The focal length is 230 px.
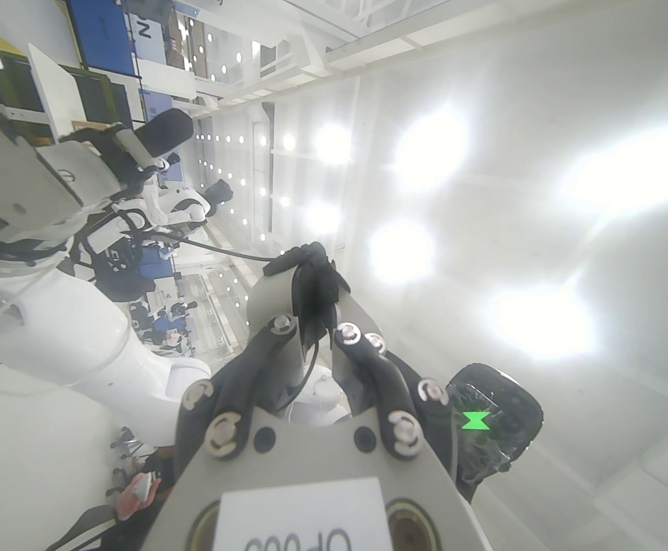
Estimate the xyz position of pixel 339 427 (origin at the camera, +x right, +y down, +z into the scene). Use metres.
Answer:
(0.005, 0.040, 0.061)

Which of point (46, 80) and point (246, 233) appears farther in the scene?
point (246, 233)

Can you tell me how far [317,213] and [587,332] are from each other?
16.227 ft

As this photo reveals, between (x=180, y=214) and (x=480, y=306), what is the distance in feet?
14.57

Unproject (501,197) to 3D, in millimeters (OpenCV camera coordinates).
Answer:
(2669, -1125, 3436)

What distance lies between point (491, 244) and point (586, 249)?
39.26 inches

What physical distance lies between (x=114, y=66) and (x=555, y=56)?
706.0cm

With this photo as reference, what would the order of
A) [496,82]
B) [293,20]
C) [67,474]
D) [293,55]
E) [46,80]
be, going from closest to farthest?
[46,80] → [67,474] → [496,82] → [293,20] → [293,55]

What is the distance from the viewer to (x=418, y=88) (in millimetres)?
3854

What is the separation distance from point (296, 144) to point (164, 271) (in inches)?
163.19

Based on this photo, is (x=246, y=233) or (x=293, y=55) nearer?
(x=293, y=55)

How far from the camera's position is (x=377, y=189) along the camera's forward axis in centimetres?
458.8

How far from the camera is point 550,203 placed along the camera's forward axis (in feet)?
10.25

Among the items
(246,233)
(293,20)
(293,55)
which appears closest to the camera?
(293,20)

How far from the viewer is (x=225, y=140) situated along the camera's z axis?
22.400ft

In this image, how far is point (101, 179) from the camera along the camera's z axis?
167 millimetres

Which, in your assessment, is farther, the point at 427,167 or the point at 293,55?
the point at 293,55

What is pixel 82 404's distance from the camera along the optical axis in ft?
7.72

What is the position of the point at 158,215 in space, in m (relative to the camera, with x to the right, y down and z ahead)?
(-1.273, -0.454, 1.824)

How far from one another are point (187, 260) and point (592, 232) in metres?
8.22

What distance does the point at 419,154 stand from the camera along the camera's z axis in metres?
3.99

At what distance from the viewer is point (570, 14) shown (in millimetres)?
2700

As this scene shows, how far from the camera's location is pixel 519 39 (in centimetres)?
302.0
